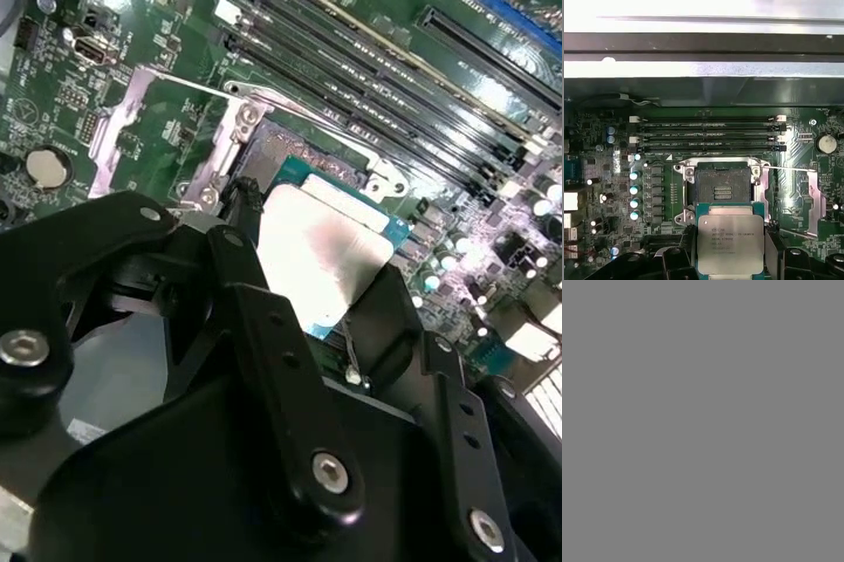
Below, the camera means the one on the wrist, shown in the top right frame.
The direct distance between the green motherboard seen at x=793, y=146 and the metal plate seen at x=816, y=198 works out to 6.9 cm.
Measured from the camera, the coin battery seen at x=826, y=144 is 24.1 cm away.
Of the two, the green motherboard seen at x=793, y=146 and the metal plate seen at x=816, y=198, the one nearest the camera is the metal plate.
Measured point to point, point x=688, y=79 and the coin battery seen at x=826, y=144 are 19.9 cm apart.
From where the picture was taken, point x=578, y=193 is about 22.3 cm away.
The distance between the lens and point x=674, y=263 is 10.0 cm.
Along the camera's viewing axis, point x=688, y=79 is 10.3 cm out.
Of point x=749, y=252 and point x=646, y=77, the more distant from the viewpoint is point x=749, y=252.
